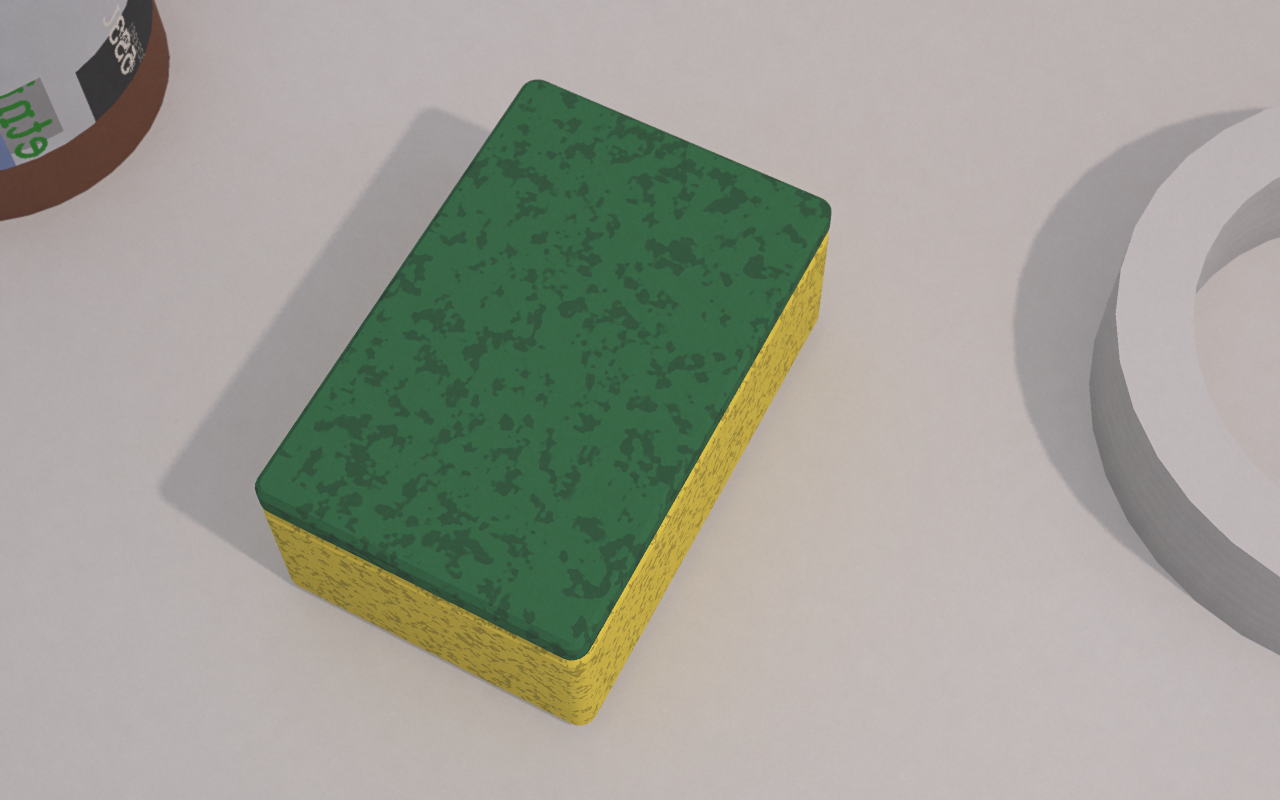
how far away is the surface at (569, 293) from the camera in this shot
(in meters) 0.324
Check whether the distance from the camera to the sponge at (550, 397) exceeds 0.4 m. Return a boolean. False
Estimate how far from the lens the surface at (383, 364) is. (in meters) 0.319
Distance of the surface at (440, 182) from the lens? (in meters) 0.378
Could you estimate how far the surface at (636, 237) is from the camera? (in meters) 0.329
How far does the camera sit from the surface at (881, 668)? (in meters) 0.332
